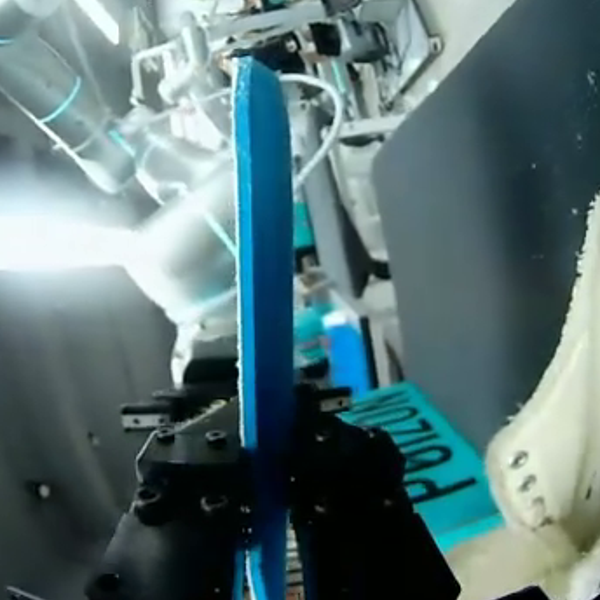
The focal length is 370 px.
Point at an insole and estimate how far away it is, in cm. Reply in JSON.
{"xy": [262, 278], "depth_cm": 7.7}
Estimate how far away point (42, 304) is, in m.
2.83
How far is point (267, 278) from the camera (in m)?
0.08
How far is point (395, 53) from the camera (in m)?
1.71
